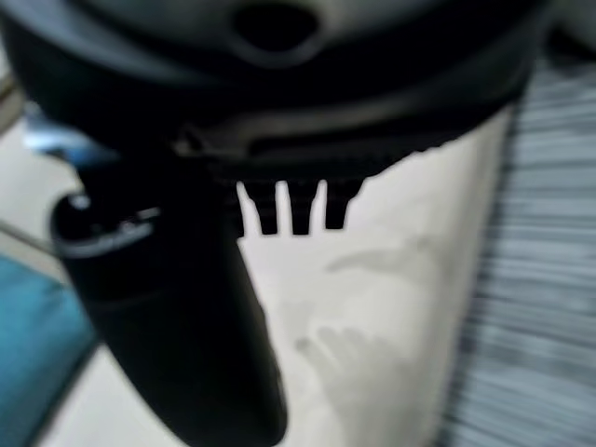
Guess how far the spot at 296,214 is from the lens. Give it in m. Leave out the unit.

0.123

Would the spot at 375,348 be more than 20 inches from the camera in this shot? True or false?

false

